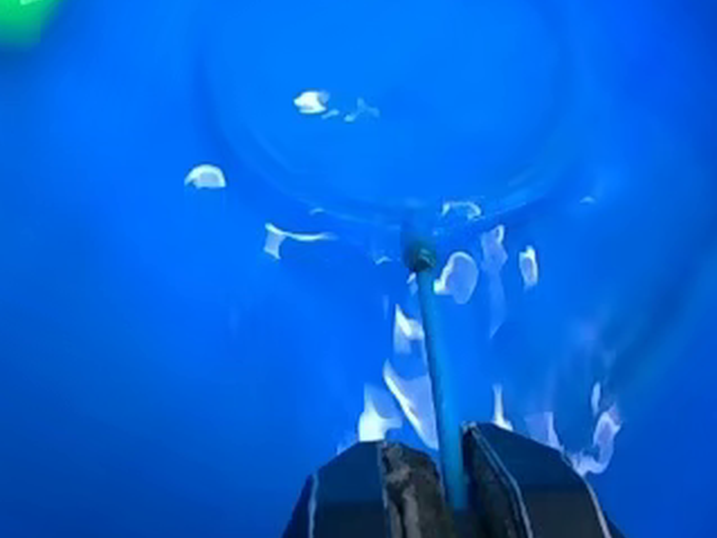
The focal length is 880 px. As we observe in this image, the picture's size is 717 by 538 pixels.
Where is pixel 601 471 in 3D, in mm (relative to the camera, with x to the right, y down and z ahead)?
(41, 34, 144)

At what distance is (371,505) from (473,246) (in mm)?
86

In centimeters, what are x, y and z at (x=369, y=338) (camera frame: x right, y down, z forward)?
(0.2, 1.2, 14.7)

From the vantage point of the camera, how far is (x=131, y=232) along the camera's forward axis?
14.7 cm

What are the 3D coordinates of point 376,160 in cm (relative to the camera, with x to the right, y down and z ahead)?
(0.3, -1.8, 15.4)

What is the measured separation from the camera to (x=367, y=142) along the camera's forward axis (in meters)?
0.15

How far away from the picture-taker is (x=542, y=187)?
0.16 meters

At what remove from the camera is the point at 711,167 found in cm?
16.5

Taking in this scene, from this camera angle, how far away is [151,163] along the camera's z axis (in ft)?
0.49

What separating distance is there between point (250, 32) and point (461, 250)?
53 mm

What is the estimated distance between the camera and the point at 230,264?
0.15 m

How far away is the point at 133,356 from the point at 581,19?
0.10 m

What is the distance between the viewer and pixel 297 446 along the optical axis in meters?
0.14

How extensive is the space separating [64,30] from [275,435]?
0.254ft

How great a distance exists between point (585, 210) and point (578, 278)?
13 millimetres

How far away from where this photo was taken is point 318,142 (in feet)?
0.51

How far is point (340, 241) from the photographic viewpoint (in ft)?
0.49

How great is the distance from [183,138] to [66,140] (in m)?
0.02
